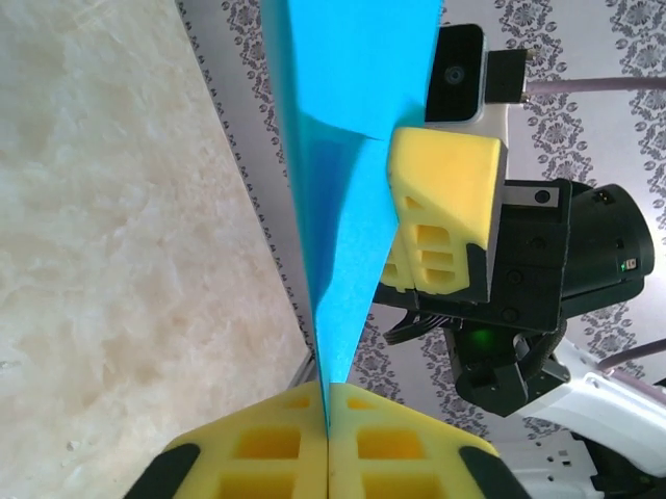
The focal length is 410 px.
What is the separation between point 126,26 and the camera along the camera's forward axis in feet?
1.578

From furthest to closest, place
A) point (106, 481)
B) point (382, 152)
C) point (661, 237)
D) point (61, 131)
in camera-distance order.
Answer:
point (661, 237)
point (61, 131)
point (106, 481)
point (382, 152)

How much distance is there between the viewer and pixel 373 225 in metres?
0.102

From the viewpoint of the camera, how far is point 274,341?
23.57 inches

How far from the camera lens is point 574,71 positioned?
59.2 centimetres

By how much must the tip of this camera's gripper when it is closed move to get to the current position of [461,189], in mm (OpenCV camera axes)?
(34, -50, 11)

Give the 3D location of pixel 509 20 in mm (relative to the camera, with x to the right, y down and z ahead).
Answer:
(269, -343, 595)

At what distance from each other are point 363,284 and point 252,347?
459 millimetres

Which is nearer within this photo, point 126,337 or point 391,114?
point 391,114

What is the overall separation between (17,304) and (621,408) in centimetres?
44.7

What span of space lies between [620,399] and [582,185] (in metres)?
0.199

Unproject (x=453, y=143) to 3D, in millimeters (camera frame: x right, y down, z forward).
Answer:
(32, -28, 104)

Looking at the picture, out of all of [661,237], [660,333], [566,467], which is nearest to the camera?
[566,467]

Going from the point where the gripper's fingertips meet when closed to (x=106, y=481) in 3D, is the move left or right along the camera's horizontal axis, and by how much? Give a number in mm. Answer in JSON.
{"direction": "left", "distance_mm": 161}

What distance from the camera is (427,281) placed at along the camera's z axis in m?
0.138

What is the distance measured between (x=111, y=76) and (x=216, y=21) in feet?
1.091

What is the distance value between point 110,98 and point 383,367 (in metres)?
0.623

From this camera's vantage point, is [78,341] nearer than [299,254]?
Yes

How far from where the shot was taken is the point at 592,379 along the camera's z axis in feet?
0.988

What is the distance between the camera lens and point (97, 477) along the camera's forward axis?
0.952ft

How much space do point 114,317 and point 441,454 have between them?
34.6cm

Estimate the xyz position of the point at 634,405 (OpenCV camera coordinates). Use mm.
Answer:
(241, 120, 316)

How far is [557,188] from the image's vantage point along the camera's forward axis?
0.161m

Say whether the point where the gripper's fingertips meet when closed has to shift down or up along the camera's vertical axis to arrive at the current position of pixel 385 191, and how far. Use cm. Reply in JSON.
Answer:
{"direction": "up", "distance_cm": 5.0}

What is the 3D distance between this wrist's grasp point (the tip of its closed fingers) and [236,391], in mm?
416

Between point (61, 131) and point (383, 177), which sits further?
point (61, 131)

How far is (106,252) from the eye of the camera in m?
0.357
